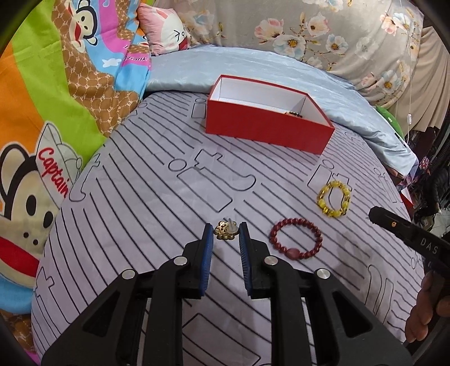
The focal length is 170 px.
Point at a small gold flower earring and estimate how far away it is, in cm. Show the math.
Location: (222, 232)
Edge pixels: (221, 239), (232, 220)
Span in pixels = sqrt((232 - 221)^2 + (239 - 220)^2) = 22 px
True span: about 1.7 cm
Distance from the camera = focal length * true span / span in pixels = 170 * 1.7 / 22 = 13.1 cm
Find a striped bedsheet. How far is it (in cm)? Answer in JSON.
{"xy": [157, 203], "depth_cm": 19.5}
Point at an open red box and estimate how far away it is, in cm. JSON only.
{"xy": [267, 135], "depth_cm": 28.7}
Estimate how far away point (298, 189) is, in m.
0.24
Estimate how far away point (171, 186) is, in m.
0.21
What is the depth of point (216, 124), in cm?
28.1
